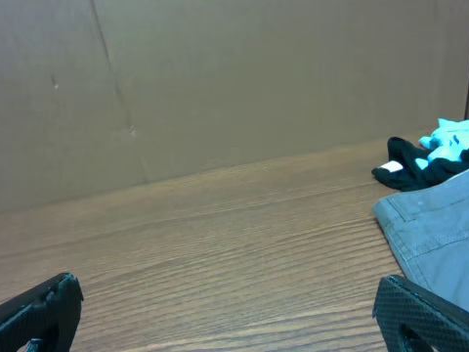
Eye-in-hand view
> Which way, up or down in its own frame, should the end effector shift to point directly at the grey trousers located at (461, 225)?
down
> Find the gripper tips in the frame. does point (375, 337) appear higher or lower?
lower
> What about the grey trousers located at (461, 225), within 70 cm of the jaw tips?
yes
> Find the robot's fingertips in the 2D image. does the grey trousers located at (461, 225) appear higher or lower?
higher
